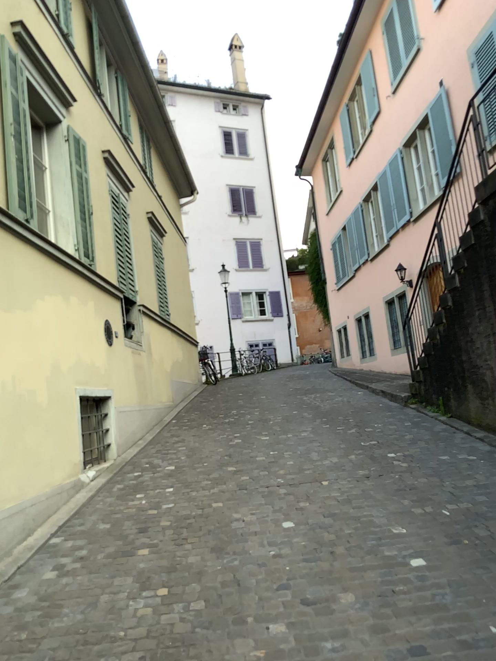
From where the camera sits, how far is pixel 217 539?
12.5 ft

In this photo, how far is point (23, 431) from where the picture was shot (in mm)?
4320

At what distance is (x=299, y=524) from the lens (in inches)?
157

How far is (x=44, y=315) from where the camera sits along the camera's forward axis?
4977mm

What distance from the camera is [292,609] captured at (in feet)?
9.28

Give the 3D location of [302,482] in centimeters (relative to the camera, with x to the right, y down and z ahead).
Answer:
(48, 140, 493)

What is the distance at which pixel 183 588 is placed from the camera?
3.13m

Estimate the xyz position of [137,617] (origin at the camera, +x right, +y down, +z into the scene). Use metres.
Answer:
(-0.59, 1.52, 2.86)

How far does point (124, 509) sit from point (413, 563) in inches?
96.4

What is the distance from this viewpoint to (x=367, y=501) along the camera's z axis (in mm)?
4344

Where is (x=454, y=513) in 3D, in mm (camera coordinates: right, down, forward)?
(1494, 1346, 3959)

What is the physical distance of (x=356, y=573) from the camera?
317 centimetres

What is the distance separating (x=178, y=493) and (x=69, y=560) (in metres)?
1.41

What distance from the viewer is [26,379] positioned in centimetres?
447
